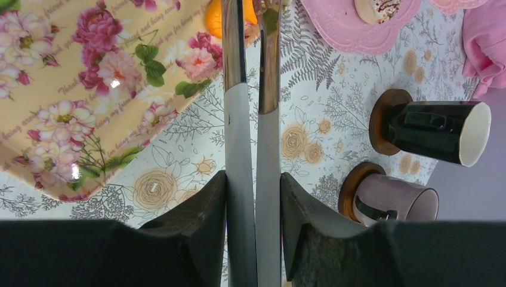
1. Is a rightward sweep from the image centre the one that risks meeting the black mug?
yes
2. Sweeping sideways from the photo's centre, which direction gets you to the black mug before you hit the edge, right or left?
right
